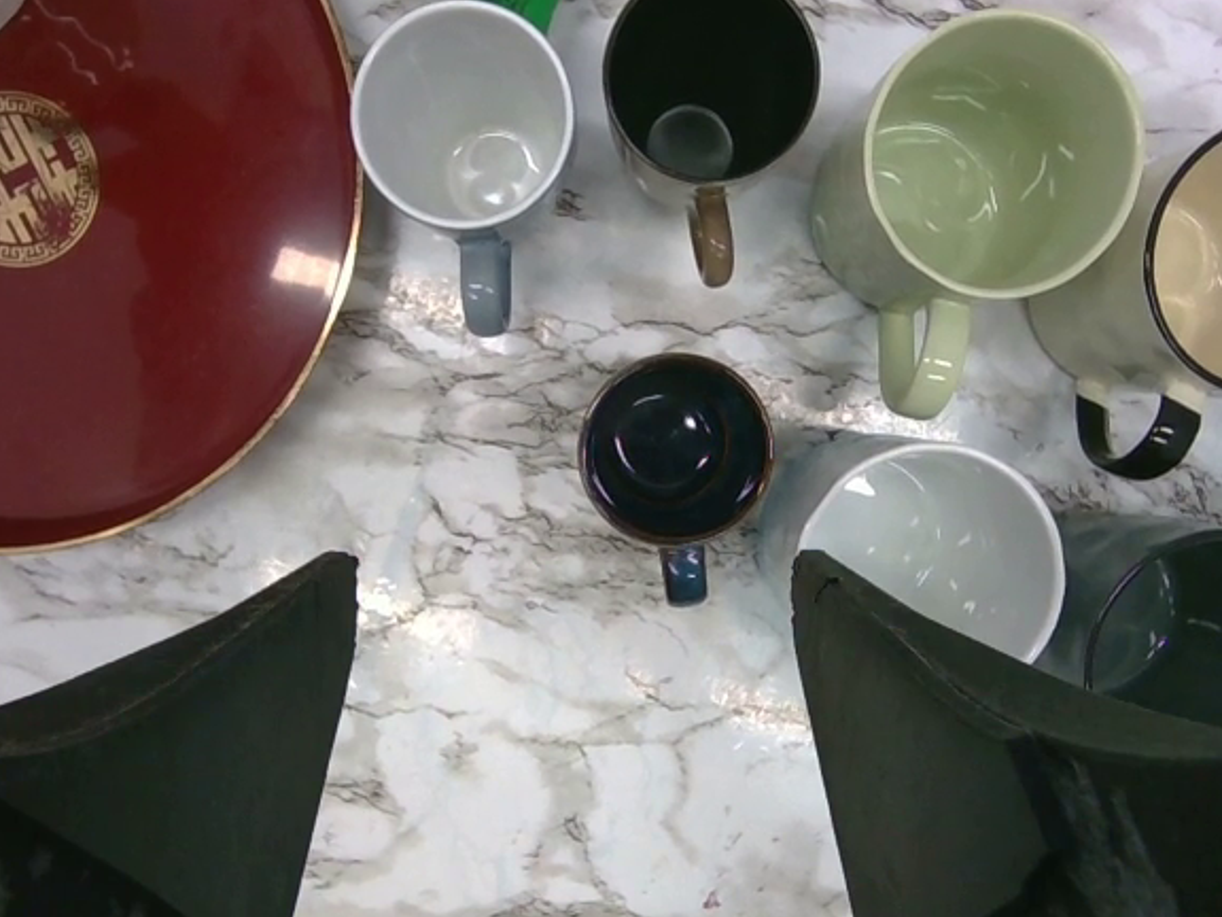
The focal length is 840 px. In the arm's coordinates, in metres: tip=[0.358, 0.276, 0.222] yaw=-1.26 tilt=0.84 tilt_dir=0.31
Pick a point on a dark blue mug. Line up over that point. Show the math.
Dark blue mug: pixel (677, 442)
Going straight down, the gripper lands at: (590, 511)
Gap right in the image ~ 0.034 m
Gap up in the image ~ 0.022 m
Image right, in the arm's axes = (cos(yaw), sin(yaw)) = (cos(-1.26), sin(-1.26)) = (0.306, -0.952)
Image up, in the arm's axes = (-sin(yaw), cos(yaw)) = (0.952, 0.306)
Move = gap right * image right + gap up * image up = 0.034 * (0.306, -0.952) + 0.022 * (0.952, 0.306) = (0.031, -0.026) m
Goal = tip + move = (0.358, 0.276) + (0.031, -0.026) = (0.389, 0.250) m
Distance to move = sqrt(0.031**2 + (-0.026)**2) = 0.040 m
Lined up to begin with (within 0.02 m)? 0.040 >= 0.02, so no
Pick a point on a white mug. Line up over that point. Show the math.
White mug: pixel (461, 98)
Going straight down, the gripper lands at: (590, 511)
Gap right in the image ~ -0.048 m
Gap up in the image ~ 0.152 m
Image right, in the arm's axes = (cos(yaw), sin(yaw)) = (cos(-1.26), sin(-1.26)) = (0.306, -0.952)
Image up, in the arm's axes = (-sin(yaw), cos(yaw)) = (0.952, 0.306)
Move = gap right * image right + gap up * image up = -0.048 * (0.306, -0.952) + 0.152 * (0.952, 0.306) = (0.130, 0.092) m
Goal = tip + move = (0.358, 0.276) + (0.130, 0.092) = (0.488, 0.368) m
Distance to move = sqrt(0.130**2 + 0.092**2) = 0.159 m
Lined up to begin with (within 0.02 m)? 0.159 >= 0.02, so no
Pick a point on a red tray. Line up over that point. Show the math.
Red tray: pixel (141, 213)
Going straight down, the gripper lands at: (590, 511)
Gap right in the image ~ -0.186 m
Gap up in the image ~ 0.118 m
Image right, in the arm's axes = (cos(yaw), sin(yaw)) = (cos(-1.26), sin(-1.26)) = (0.306, -0.952)
Image up, in the arm's axes = (-sin(yaw), cos(yaw)) = (0.952, 0.306)
Move = gap right * image right + gap up * image up = -0.186 * (0.306, -0.952) + 0.118 * (0.952, 0.306) = (0.055, 0.213) m
Goal = tip + move = (0.358, 0.276) + (0.055, 0.213) = (0.413, 0.489) m
Distance to move = sqrt(0.055**2 + 0.213**2) = 0.220 m
Lined up to begin with (within 0.02 m)? 0.220 >= 0.02, so no
